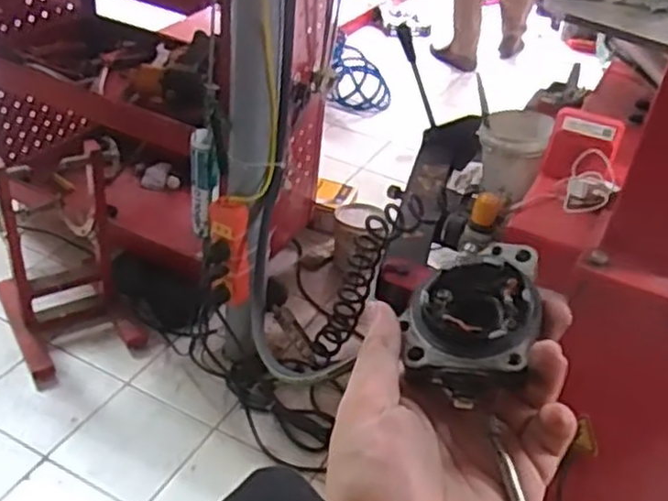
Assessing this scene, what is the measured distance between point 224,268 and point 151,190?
2.424 feet

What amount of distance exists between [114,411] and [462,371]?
1149 millimetres

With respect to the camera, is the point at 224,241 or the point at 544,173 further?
the point at 224,241

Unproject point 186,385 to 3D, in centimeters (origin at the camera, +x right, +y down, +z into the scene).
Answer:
(-28.3, 25.8, 137.1)

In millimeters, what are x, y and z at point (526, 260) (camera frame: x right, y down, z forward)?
(88, 5, 327)

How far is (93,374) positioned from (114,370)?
0.135 feet

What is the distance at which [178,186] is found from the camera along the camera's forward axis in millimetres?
1921

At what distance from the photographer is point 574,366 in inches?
39.65

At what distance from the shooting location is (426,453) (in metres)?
0.27

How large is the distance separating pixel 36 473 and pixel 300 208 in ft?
2.71

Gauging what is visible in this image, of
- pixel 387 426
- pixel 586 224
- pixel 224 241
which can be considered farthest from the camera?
pixel 224 241

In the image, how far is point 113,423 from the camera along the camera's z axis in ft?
4.25

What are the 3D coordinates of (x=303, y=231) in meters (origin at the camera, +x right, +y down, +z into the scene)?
(-0.077, -0.049, 1.821)

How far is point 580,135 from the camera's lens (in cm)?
101.4

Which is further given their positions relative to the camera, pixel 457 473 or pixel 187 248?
pixel 187 248

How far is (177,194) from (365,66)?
0.95m

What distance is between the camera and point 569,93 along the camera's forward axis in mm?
1440

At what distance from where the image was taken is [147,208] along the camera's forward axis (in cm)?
192.5

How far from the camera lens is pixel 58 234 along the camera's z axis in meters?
1.69

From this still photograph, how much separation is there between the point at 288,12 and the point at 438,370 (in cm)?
87.4

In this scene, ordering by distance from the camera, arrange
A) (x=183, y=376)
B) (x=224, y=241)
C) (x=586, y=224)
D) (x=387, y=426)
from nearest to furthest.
(x=387, y=426), (x=586, y=224), (x=224, y=241), (x=183, y=376)

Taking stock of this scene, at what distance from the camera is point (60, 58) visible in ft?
5.85
